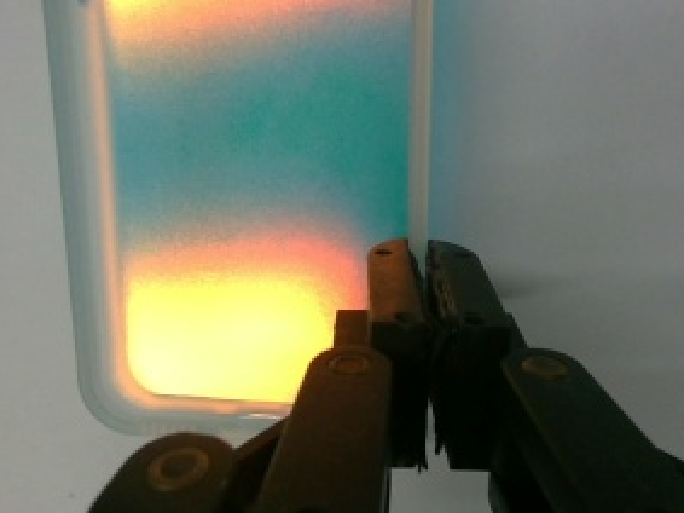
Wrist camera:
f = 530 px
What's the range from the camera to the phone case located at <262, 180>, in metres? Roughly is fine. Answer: 0.10 m from the camera.
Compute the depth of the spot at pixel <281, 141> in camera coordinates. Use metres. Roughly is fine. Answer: That's 0.10 m.
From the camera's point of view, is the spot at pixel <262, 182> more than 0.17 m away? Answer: No.
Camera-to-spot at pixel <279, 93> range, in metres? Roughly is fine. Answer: 0.10 m, roughly.
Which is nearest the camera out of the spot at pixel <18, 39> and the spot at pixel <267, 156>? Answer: The closer one is the spot at pixel <267, 156>.
